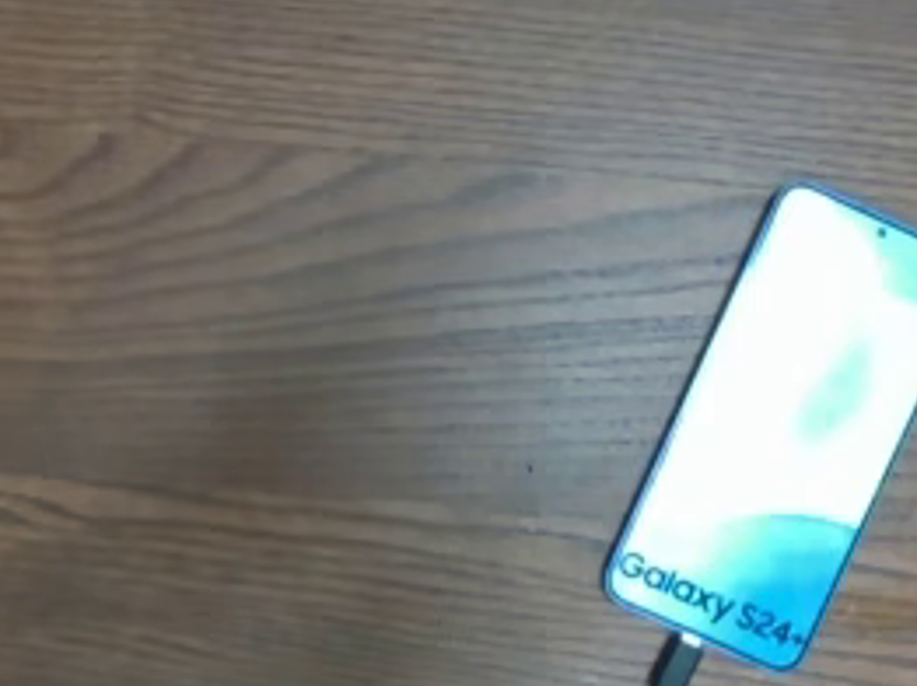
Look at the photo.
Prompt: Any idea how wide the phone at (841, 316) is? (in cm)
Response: About 7.3 cm

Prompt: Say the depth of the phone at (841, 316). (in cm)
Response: About 39.0 cm

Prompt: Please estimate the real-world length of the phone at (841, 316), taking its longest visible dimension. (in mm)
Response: About 157 mm

